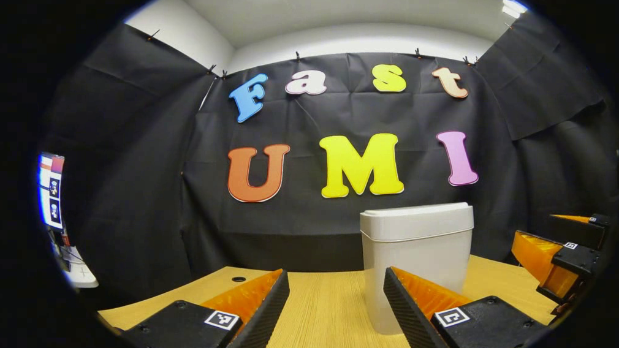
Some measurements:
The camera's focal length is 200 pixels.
distance from point 326,238 to the desk at 328,327 (inches): 17
the desk at 328,327 camera range (inches): 11
point 402,73 distance from viewpoint (inches): 35
point 326,238 or point 313,71 nearer camera: point 326,238
